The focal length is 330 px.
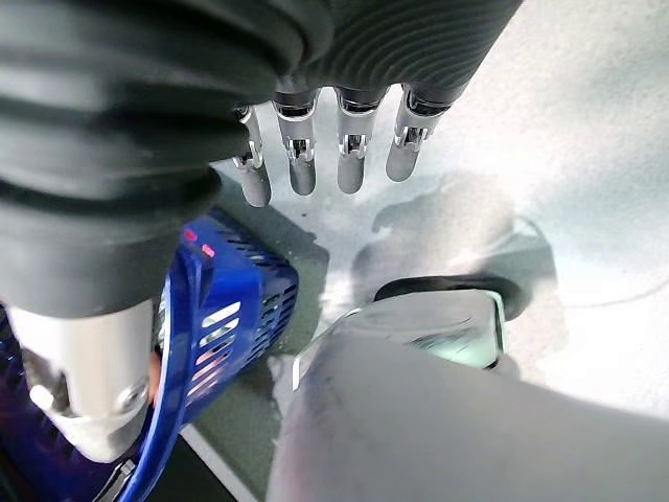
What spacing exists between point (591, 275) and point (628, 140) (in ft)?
0.643

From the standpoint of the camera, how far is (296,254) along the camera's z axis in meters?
0.647

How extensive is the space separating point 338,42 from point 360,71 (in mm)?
14

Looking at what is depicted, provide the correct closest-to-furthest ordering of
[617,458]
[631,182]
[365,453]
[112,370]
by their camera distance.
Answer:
[112,370], [365,453], [617,458], [631,182]

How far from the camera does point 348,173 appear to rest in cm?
19.1

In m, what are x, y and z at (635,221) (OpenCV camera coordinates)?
(0.445, -0.062, 0.467)

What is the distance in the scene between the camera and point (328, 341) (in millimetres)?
178

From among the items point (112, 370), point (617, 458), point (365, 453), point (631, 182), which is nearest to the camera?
point (112, 370)

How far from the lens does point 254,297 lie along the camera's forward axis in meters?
0.347

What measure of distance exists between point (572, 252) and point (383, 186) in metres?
0.302

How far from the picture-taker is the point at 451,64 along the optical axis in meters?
0.088

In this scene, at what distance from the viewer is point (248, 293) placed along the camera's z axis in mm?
333

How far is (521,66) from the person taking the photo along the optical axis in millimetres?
503

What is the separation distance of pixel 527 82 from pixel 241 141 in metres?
0.602

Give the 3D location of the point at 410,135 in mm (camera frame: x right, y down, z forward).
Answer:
(42, -59, 153)

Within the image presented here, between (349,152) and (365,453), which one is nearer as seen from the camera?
(365,453)

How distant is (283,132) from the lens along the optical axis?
15.9cm

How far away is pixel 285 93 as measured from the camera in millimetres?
112

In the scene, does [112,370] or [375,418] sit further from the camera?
[375,418]

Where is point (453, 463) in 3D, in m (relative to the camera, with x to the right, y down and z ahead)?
(0.040, 0.059, 0.099)

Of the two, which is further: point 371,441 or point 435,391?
point 435,391

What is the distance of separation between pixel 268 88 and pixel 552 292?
580 mm

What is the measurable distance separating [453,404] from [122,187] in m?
0.128
